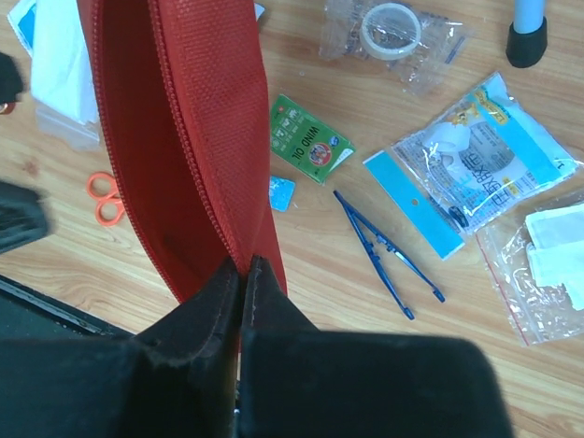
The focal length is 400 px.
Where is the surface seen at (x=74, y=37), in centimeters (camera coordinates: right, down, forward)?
(-14.9, -12.4, 26.0)

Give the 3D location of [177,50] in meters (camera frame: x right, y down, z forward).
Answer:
(-0.028, -0.042, 0.097)

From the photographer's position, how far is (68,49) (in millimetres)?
264

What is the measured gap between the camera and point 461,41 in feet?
0.826

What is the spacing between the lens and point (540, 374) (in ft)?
0.958

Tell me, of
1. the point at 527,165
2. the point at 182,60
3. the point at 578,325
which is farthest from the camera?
the point at 578,325

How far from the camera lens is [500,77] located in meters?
0.251

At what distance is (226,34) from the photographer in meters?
0.110

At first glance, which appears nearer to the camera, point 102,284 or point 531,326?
point 531,326

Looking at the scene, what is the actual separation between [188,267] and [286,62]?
184 mm

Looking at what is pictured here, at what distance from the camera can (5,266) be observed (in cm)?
36.3

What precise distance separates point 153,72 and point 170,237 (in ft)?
0.190

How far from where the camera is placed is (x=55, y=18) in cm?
26.6

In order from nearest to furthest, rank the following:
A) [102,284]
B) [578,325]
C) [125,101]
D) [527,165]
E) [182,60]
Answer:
[182,60]
[125,101]
[527,165]
[578,325]
[102,284]

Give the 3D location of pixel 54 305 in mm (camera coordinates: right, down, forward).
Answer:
(-227, 83, 364)

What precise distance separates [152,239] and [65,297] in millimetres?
276

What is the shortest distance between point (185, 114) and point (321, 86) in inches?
7.60

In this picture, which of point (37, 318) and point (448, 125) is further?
point (37, 318)

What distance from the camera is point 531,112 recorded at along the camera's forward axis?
0.259m

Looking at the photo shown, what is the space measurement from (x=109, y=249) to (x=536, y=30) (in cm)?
33.6

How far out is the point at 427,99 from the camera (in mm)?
267

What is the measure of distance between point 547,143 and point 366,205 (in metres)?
0.110
